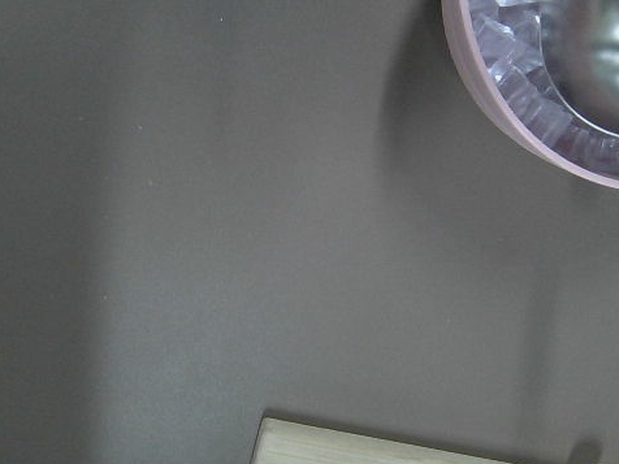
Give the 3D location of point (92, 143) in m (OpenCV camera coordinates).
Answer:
(-0.120, -0.049, 0.330)

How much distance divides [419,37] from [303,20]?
6.8cm

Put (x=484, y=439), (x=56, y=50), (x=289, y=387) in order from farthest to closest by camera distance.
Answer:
(x=484, y=439), (x=289, y=387), (x=56, y=50)

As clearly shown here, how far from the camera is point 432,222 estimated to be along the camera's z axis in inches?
14.41

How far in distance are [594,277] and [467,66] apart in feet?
0.60

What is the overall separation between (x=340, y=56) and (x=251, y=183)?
0.09 meters

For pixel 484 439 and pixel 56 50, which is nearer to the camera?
pixel 56 50

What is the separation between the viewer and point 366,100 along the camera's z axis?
35.0 cm

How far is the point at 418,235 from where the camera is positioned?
1.200 feet

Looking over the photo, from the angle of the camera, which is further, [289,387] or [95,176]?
[289,387]

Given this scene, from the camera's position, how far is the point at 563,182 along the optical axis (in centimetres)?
37.5

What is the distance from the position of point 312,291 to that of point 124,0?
19.4 cm

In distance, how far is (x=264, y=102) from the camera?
0.34 meters

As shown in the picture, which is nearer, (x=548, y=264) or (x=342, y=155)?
(x=342, y=155)

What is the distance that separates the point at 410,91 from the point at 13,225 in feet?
0.78

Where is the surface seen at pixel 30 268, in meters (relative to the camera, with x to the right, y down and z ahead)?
(-0.158, 0.021, 0.334)

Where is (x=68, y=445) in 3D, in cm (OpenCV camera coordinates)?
(-14.3, 12.7, 35.1)

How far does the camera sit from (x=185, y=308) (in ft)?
1.15

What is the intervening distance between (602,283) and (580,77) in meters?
0.16

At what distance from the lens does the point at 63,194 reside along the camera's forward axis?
1.088ft

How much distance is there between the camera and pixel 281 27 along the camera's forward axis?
337mm

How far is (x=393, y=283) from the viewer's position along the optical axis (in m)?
0.37

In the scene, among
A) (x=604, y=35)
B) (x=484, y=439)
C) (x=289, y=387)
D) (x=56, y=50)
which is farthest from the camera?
(x=484, y=439)
